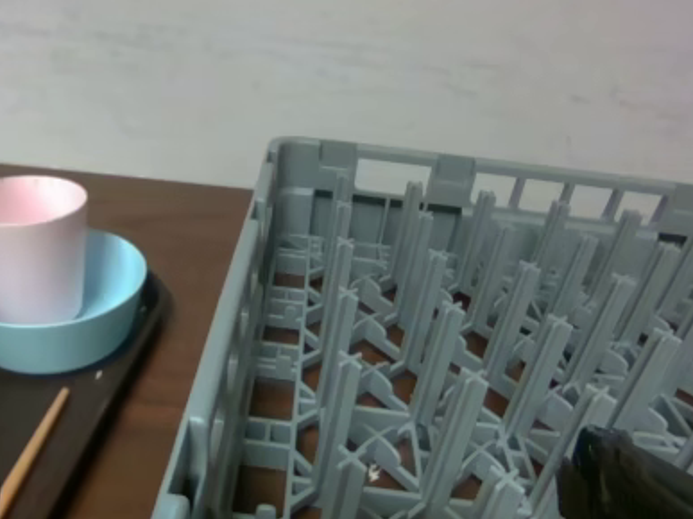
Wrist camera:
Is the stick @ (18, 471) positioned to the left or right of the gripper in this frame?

With the gripper as reference, the stick @ (18, 471) sits to the left.

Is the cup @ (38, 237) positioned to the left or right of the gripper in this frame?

With the gripper as reference, the cup @ (38, 237) sits to the left.

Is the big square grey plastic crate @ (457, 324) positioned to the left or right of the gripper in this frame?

With the gripper as reference, the big square grey plastic crate @ (457, 324) sits to the right.

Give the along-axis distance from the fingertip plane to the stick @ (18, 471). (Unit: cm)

Moving straight along its axis, the tool tip reaches the level of the stick @ (18, 471) after 14.0 cm.

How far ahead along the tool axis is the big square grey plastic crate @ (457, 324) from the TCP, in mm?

The forward offset of the big square grey plastic crate @ (457, 324) from the gripper's fingertips along the gripper's axis is 179 mm.

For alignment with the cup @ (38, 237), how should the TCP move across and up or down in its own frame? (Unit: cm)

Aligning the claw with the cup @ (38, 237) in the gripper frame takes 12.9 cm left and 4.5 cm down.

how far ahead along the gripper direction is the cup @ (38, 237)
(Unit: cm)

The approach-axis offset between the TCP and the cup @ (38, 237) is 22.5 cm.

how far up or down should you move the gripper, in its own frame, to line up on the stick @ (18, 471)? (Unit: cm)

The TCP, moving up or down in the tool frame to center on the stick @ (18, 471), needs to go 13.3 cm down.

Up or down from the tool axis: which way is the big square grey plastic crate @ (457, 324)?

For pointing at the big square grey plastic crate @ (457, 324), the required vertical shift in the tool frame is down.

